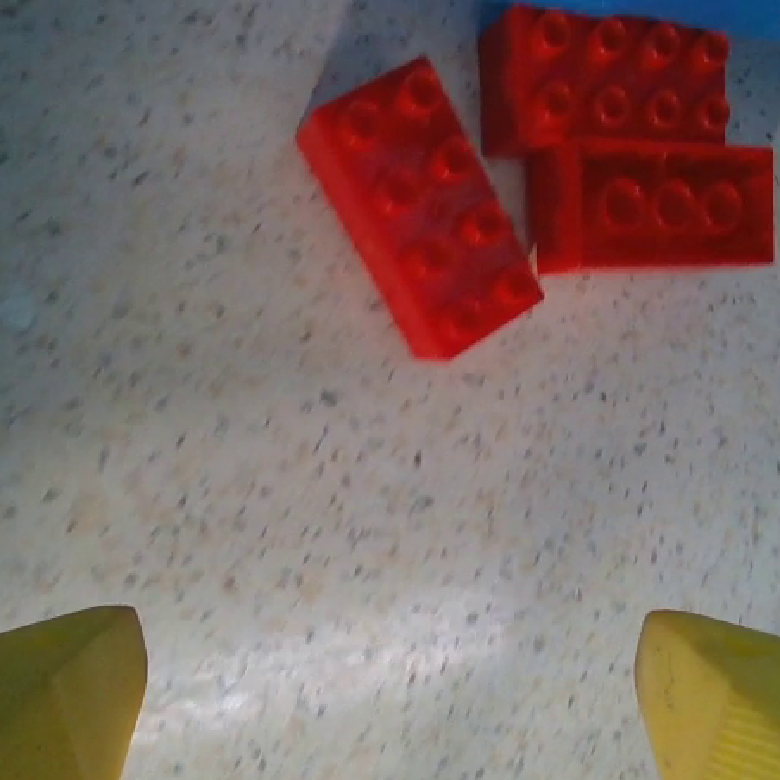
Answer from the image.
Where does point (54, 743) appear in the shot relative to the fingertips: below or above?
In the shot, point (54, 743) is below the fingertips.
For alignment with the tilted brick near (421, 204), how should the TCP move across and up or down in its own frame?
It's 0.7cm right and 4.3cm up in the gripper's frame.
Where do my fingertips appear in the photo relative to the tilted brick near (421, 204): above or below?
The fingertips appear below the tilted brick near (421, 204) in the photo.
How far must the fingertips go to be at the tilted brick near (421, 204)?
It measures 9.8cm.
